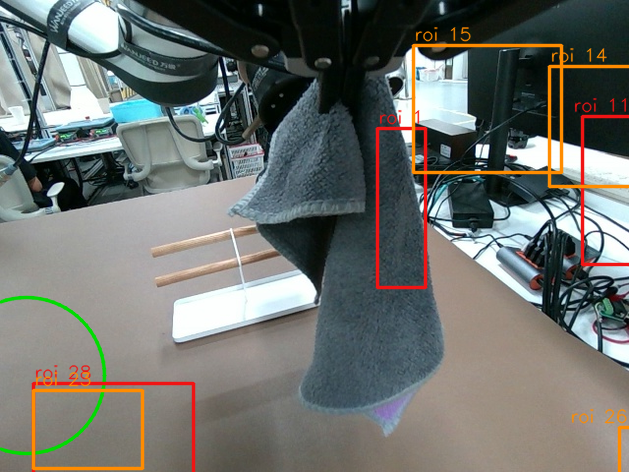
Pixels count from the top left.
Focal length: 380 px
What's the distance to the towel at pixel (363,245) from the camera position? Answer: 15.4 cm or so.
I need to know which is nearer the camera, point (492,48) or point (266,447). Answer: point (266,447)
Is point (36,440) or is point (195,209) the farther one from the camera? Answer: Point (195,209) is more distant.
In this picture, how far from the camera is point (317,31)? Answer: Estimated at 9.5 cm.
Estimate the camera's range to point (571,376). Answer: It's 44.0 cm away.
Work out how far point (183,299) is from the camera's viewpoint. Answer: Roughly 64.6 cm.
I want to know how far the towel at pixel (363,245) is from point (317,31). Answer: About 8.3 cm, straight-line.
